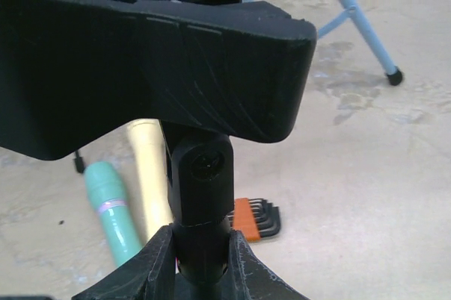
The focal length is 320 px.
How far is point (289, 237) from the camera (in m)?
0.367
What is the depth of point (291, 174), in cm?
40.8
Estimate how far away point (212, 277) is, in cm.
13.2
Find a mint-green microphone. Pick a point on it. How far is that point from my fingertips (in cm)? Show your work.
Where the fingertips would meet: pixel (205, 234), depth ≈ 14.8 cm
Mint-green microphone: pixel (103, 182), depth ≈ 38.3 cm
Forward = object depth - fingertip depth = 38.3 - 14.8 = 23.5 cm
Right of the fingertips ≈ -13.2 cm
Down from the fingertips ≈ -2.2 cm
Total distance = sqrt(forward^2 + right^2 + down^2) = sqrt(23.5^2 + (-13.2)^2 + (-2.2)^2) = 27.0 cm
